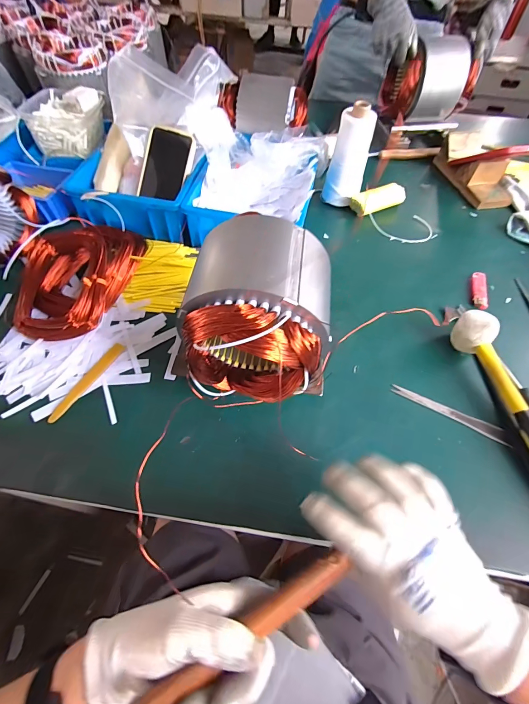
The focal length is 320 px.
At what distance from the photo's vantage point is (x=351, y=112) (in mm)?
559

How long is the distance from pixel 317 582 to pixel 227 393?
0.192m

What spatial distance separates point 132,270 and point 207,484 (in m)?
0.356

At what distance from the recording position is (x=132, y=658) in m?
0.221

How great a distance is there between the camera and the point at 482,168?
0.682 m

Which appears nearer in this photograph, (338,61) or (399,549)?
(399,549)

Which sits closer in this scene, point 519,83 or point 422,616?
point 422,616

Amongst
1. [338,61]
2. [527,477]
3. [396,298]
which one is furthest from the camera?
[338,61]

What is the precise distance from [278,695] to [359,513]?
0.791 feet

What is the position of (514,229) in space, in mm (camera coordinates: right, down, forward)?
(505, -247, 638)

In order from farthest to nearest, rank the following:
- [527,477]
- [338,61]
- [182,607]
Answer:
[338,61]
[527,477]
[182,607]

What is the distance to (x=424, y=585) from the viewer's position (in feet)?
0.760

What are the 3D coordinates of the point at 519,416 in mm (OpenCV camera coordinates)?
(325, 82, 400)

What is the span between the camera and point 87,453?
38.2cm

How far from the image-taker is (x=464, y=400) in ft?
1.442

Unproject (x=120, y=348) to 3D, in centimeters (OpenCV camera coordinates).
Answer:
(-20.6, -0.5, 45.3)

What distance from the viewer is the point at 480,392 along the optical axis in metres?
0.443

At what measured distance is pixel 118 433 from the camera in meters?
0.393

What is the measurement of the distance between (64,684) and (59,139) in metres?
0.782

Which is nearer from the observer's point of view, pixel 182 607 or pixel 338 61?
pixel 182 607

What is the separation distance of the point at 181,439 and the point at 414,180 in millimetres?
795

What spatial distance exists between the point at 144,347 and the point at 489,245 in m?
0.677

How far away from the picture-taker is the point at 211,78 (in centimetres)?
50.1
